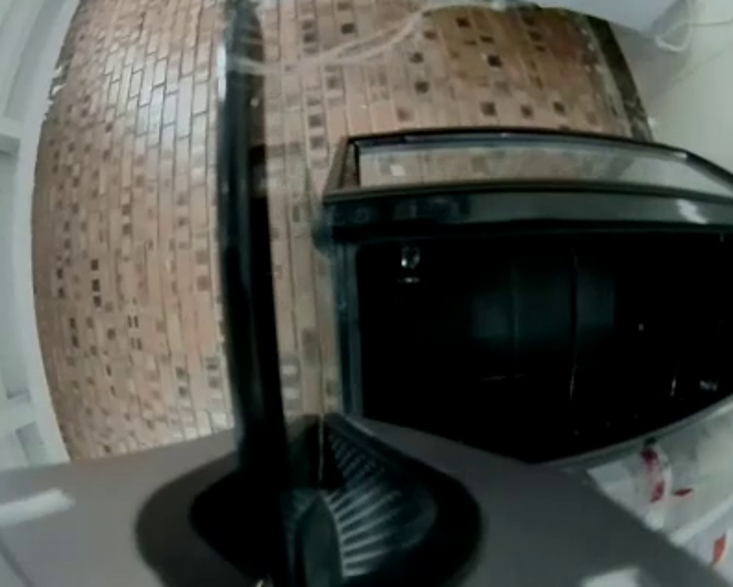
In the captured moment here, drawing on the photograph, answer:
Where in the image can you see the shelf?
(554, 321)

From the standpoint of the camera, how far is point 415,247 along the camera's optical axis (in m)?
0.353

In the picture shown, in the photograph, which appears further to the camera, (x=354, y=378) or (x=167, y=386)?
(x=167, y=386)

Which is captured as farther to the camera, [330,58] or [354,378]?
[330,58]

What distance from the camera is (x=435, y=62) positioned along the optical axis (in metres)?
0.652

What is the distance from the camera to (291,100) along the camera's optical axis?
65.9 centimetres

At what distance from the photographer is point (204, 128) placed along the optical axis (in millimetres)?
663

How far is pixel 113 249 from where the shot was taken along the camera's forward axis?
0.690m

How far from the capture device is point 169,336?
71.4 centimetres

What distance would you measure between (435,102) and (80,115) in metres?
1.343

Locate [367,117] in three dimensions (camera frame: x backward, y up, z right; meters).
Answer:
(-0.666, 0.462, 0.015)

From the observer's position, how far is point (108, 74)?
0.629 m

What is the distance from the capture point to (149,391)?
73.0 centimetres

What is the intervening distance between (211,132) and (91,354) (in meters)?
0.913

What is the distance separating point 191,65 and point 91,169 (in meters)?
0.532

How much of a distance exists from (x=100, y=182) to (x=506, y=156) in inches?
48.60

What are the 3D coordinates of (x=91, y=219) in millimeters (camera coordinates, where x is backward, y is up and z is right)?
(-680, 264, -960)

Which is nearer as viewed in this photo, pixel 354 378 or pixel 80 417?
pixel 354 378
